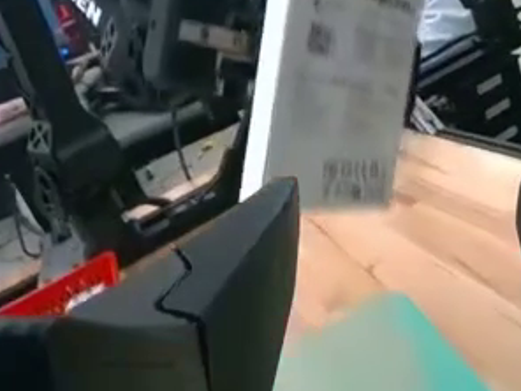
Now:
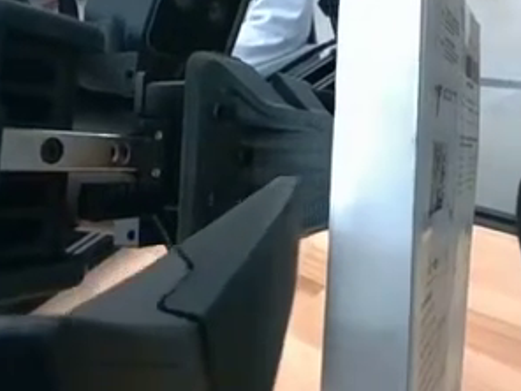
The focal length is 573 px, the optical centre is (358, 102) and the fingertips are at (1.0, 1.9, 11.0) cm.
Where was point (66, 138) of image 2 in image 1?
[209, 27]
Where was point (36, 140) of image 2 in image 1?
[196, 27]
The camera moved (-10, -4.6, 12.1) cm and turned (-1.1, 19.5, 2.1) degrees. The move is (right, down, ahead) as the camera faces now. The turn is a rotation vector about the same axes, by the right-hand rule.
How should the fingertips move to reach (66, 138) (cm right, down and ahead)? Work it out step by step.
In image 1: (209, 27)
Lens distortion: small
With the camera's turn undone = (209, 27) rotated by (1.1, -19.5, -2.1) degrees = (-34, 12)
Shift in y = 12 − 138 = -126 px
Pixels from centre = 12 − 102 = -90 px
Depth = (focal length × move down − pixels from centre × move ahead) ÷ shift = (573 × (-4.6) − (-90) × 12.1) ÷ (-126) = (-2635.8 − (-1089)) ÷ (-126) = -1546.8 ÷ (-126) = 12.3 cm
Right of the camera = (x − centre x) × depth ÷ focal length = (66 − 358) × 12.3 ÷ 573 = -6.3 cm
Down from the camera = (y − centre y) × depth ÷ focal length = (138 − 102) × 12.3 ÷ 573 = 0.8 cm
From the fingertips = (right, down, depth) − fingertips = (-6.3, 0.8, 12.3) − (1.0, 1.9, 11.0) = (-7.3, -1.1, 1.3) cm
Between the fingers? no
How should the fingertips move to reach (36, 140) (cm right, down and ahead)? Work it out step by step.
In image 1: (196, 27)
Lens distortion: small
With the camera's turn undone = (196, 27) rotated by (1.1, -19.5, -2.1) degrees = (-52, 12)
Shift in y = 12 − 140 = -128 px
Pixels from centre = 12 − 102 = -90 px
Depth = (focal length × move down − pixels from centre × move ahead) ÷ shift = (573 × (-4.6) − (-90) × 12.1) ÷ (-128) = (-2635.8 − (-1089)) ÷ (-128) = -1546.8 ÷ (-128) = 12.1 cm
Right of the camera = (x − centre x) × depth ÷ focal length = (36 − 358) × 12.1 ÷ 573 = -6.8 cm
Down from the camera = (y − centre y) × depth ÷ focal length = (140 − 102) × 12.1 ÷ 573 = 0.8 cm
From the fingertips = (right, down, depth) − fingertips = (-6.8, 0.8, 12.1) − (1.0, 1.9, 11.0) = (-7.8, -1.1, 1.1) cm
Between the fingers? no
